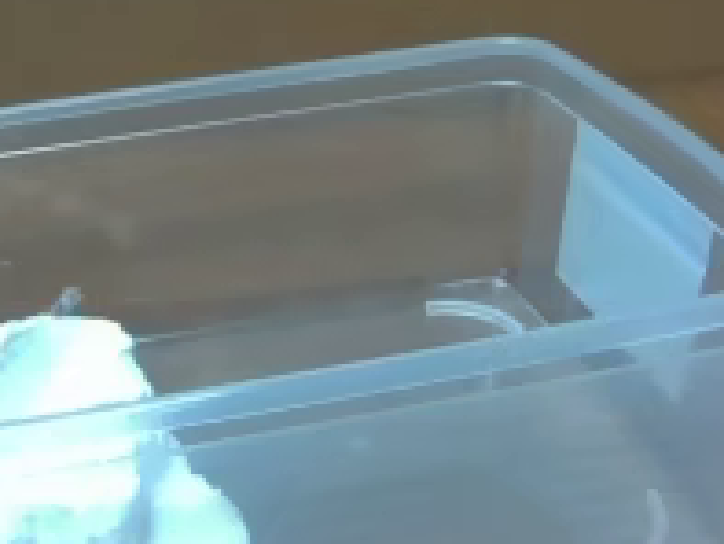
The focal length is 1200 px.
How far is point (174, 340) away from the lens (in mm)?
457

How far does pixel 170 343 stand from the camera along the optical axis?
45.7cm

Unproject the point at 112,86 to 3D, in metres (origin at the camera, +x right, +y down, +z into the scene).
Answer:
(-0.130, -0.096, 0.604)

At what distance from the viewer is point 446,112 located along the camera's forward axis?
0.45 meters

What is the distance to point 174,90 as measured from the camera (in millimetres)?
420

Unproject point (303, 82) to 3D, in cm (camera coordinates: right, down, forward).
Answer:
(-2.2, -6.8, 43.0)

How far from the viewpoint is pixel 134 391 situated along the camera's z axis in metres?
0.37

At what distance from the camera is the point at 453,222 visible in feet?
1.55

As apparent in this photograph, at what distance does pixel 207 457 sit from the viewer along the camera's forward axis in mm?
277

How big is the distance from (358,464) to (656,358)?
7.4cm

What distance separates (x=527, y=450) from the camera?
0.31 metres

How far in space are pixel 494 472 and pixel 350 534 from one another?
38mm

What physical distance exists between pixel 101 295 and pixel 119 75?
0.632 ft

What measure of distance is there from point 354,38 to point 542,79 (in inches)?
8.04

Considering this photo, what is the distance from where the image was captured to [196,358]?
449 mm

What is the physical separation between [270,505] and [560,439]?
0.238 ft

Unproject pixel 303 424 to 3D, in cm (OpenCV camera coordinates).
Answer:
(-1.5, 3.5, 27.8)
